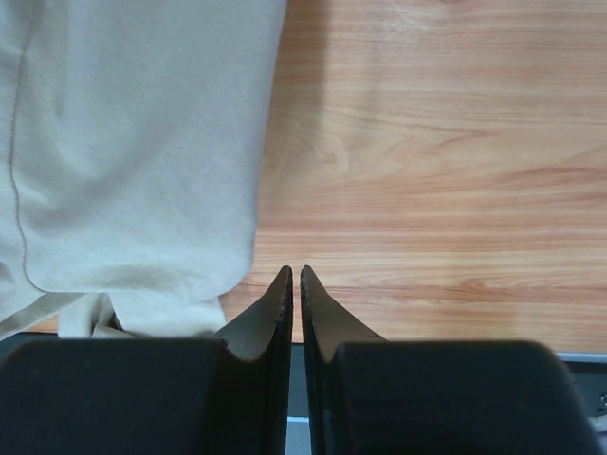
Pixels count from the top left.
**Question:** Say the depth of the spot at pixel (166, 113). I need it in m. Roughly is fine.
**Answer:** I'd estimate 0.13 meters.

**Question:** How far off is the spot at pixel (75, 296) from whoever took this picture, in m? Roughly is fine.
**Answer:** Somewhere near 0.21 meters.

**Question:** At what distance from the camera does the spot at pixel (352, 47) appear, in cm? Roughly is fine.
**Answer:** The depth is 17 centimeters.

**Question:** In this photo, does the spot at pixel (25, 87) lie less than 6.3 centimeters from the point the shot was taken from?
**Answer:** no

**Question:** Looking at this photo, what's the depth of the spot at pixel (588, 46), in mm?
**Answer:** Looks like 164 millimeters.

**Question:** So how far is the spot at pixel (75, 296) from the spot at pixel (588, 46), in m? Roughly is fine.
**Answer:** I get 0.29 meters.

